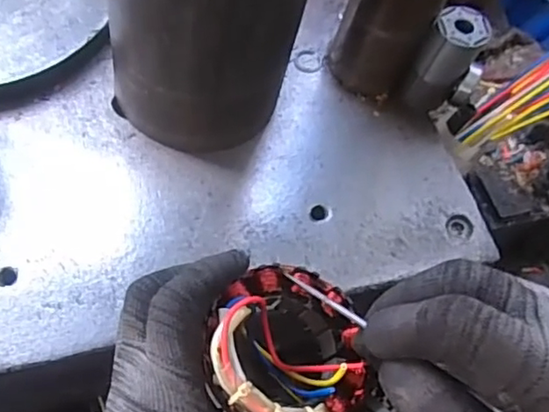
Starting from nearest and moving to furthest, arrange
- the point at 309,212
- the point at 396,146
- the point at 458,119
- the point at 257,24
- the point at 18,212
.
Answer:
the point at 257,24 → the point at 18,212 → the point at 309,212 → the point at 396,146 → the point at 458,119

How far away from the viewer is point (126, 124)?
0.445 m

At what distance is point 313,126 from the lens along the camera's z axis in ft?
1.573

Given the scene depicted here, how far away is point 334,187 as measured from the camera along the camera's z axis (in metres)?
0.453

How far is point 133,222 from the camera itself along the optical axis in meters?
0.406

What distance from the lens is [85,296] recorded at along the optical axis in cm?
37.2

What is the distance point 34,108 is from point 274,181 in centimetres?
19.4

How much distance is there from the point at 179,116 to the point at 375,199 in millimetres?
158

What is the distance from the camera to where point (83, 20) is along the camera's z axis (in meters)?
0.465

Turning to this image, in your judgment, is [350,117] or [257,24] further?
[350,117]

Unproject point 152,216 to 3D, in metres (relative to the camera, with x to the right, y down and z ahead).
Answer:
(-0.088, 0.008, 0.410)

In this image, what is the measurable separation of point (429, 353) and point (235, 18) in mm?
216

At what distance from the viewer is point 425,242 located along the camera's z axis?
443 millimetres

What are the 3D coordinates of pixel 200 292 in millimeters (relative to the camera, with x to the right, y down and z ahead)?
(-34, 40, 260)

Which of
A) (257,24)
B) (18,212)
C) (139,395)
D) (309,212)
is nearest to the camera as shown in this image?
(139,395)

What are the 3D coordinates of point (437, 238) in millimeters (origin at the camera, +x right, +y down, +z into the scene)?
(114, 25, 446)

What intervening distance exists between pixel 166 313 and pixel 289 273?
0.074 m

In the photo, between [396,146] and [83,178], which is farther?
[396,146]

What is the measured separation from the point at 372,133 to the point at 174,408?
307 millimetres

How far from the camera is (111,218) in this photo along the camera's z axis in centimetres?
40.6

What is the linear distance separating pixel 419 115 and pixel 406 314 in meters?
0.293

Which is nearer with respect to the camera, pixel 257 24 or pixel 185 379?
pixel 185 379

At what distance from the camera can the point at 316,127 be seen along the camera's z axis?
0.479m
